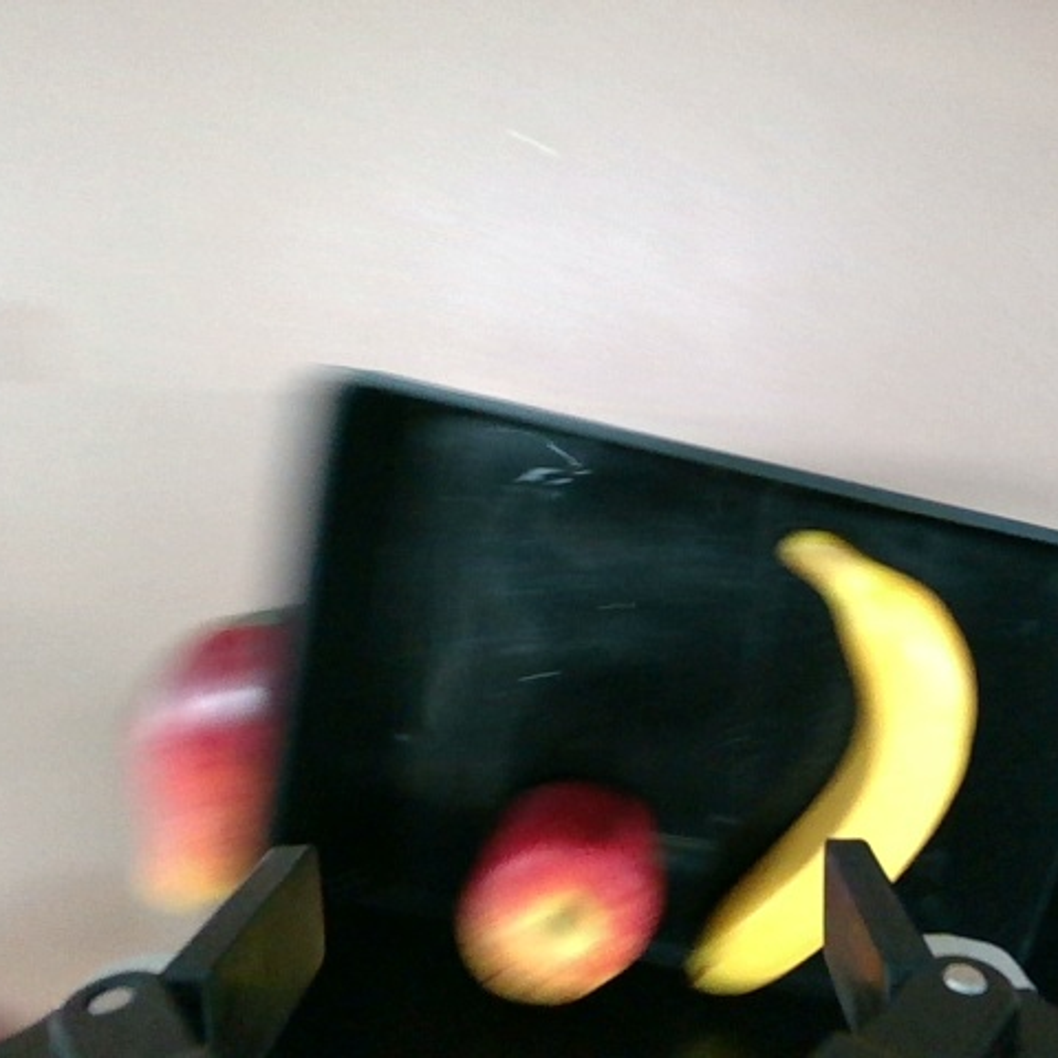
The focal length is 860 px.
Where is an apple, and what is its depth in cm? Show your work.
Location: (560, 898)
Edges: (474, 866), (656, 927)
Span in the image = sqrt((656 - 474)**2 + (927 - 866)**2) = 192 px
Real span ~ 7.2 cm
Depth = focal length * real span / span in the image = 860 * 7.2 / 192 = 32.2 cm
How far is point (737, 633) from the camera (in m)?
0.35
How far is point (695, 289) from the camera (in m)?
0.32
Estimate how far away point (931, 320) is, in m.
0.33
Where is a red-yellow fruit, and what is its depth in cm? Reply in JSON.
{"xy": [203, 759], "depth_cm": 31.1}
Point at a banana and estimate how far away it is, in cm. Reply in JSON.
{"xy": [869, 752], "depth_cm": 33.6}
